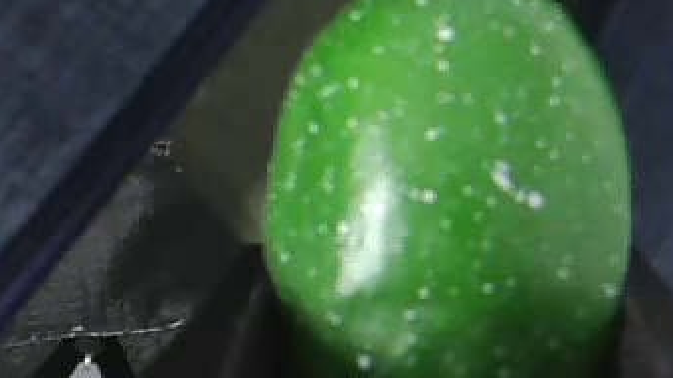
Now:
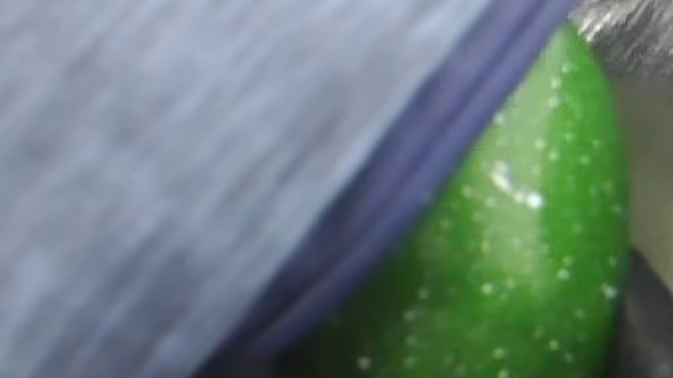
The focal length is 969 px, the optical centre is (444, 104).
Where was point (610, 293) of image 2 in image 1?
on the gripper
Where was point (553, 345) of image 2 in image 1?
moved
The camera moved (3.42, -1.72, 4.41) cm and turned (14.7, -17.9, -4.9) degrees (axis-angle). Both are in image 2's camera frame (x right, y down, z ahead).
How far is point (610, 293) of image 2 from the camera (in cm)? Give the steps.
Same point in image 1: it moves with the camera, so can't triangulate
Depth ≈ 9.7 cm
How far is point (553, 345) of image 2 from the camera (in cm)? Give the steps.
Same point in image 1: it moved, so can't triangulate
Depth ≈ 8.8 cm
